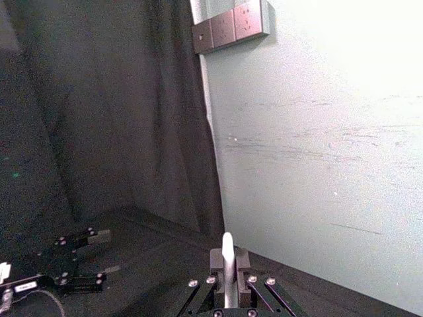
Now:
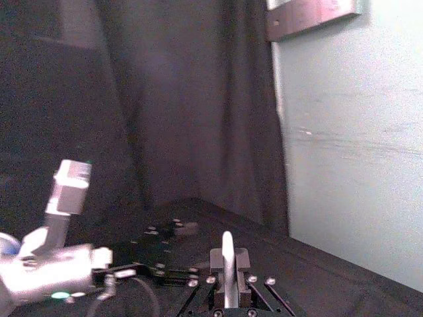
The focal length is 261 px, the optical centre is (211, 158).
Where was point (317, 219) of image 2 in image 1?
[247, 219]
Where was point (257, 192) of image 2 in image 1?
[191, 197]
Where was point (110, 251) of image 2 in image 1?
[9, 266]
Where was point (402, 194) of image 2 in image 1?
[311, 191]
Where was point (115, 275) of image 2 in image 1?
[15, 289]
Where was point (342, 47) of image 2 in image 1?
[257, 62]
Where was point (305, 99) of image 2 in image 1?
[230, 108]
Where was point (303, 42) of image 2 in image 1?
[226, 56]
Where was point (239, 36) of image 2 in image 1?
[167, 48]
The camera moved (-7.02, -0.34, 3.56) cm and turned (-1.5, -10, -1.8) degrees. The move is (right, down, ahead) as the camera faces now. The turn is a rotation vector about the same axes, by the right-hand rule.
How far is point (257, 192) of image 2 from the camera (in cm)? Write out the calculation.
Same point in image 1: (191, 197)
Lens distortion: small
With the camera's turn undone = (191, 197) rotated by (1.5, 10, 1.8) degrees = (236, 190)
Parallax in x = 236 − 257 = -21 px
Pixels from centre = 236 − 211 = 25 px
Depth = (focal length × move right − pixels from centre × move ahead) / parallax = (261 × (-7.02) − 25 × 3.56) / (-21) = (-1832.22 − 89) / (-21) = -1921.22 / (-21) = 91.5 cm
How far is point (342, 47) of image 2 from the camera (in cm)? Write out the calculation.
Same point in image 1: (257, 62)
Lens distortion: small
With the camera's turn undone = (257, 62) rotated by (1.5, 10, 1.8) degrees = (310, 52)
Parallax in x = 310 − 342 = -32 px
Pixels from centre = 310 − 211 = 99 px
Depth = (focal length × move right − pixels from centre × move ahead) / parallax = (261 × (-7.02) − 99 × 3.56) / (-32) = (-1832.22 − 352.44) / (-32) = -2184.66 / (-32) = 68.3 cm
